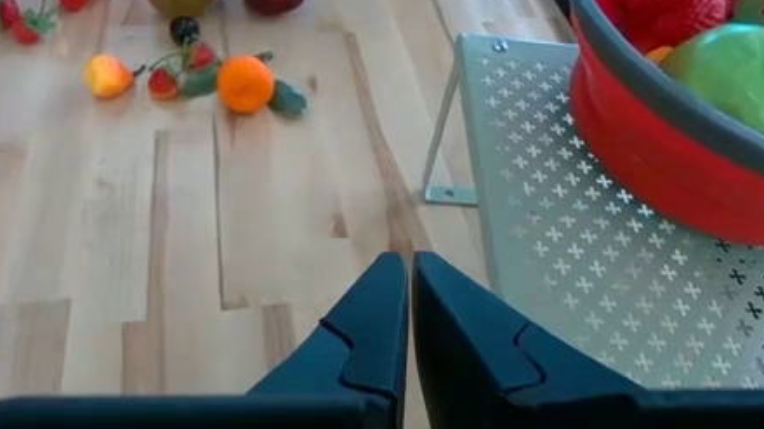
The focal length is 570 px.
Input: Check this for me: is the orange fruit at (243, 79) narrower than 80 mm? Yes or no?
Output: yes
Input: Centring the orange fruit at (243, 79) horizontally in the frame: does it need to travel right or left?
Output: right
